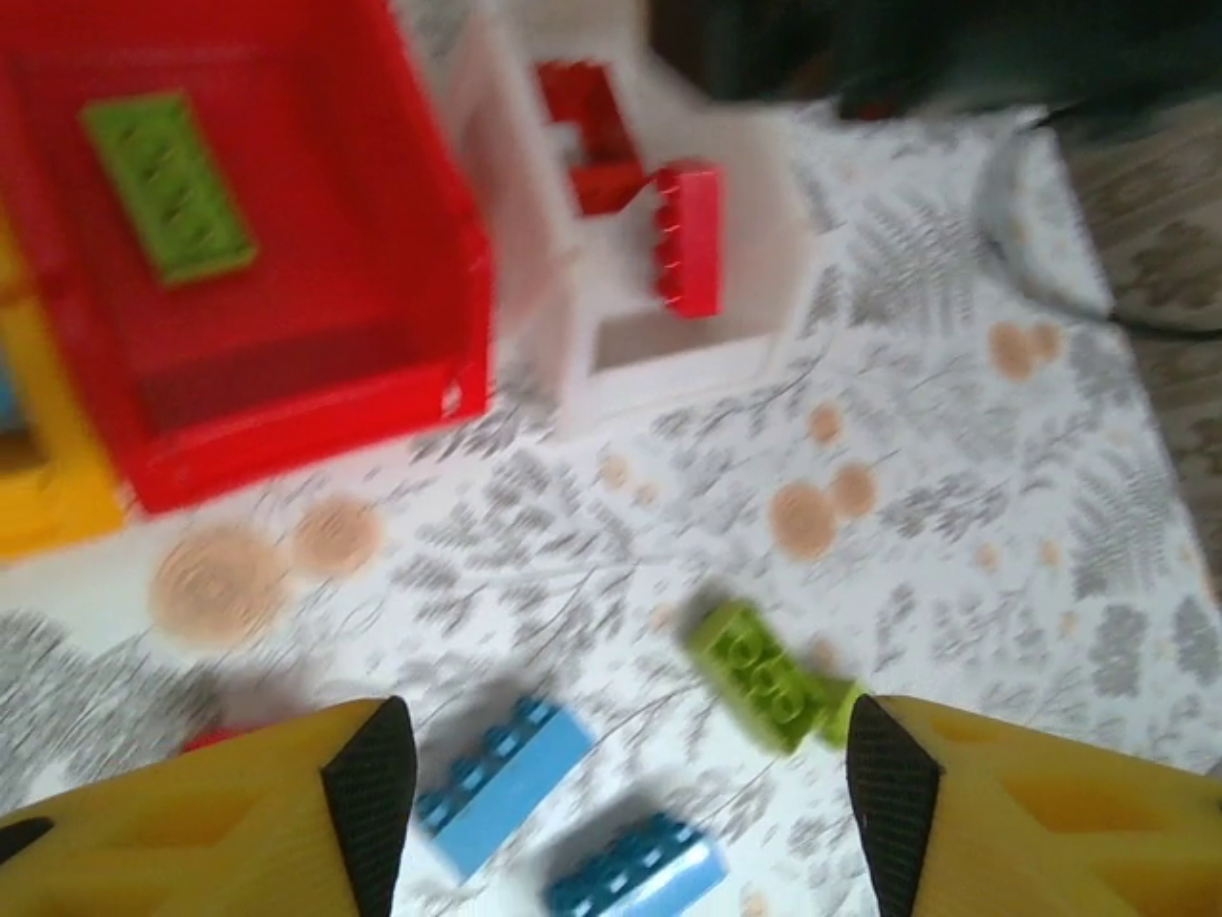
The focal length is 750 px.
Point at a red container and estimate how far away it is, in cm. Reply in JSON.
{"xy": [346, 342], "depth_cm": 28.7}
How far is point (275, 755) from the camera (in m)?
0.07
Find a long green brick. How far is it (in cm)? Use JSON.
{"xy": [149, 148], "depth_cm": 26.0}
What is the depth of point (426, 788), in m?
0.27
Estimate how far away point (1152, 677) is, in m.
0.48
